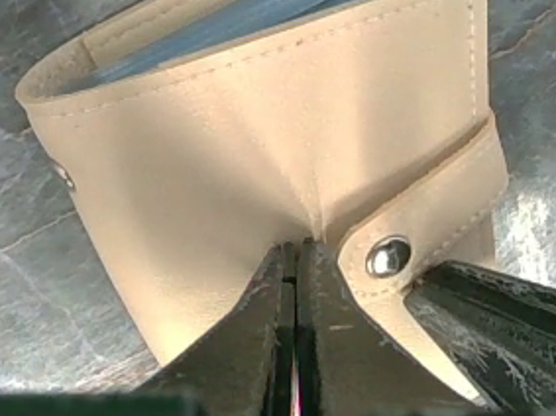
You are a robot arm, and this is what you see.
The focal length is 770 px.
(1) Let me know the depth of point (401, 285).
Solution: 157 millimetres
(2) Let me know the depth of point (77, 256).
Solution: 154 millimetres
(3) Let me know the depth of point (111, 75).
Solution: 131 millimetres
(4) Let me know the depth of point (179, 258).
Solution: 143 millimetres
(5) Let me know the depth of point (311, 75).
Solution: 131 millimetres
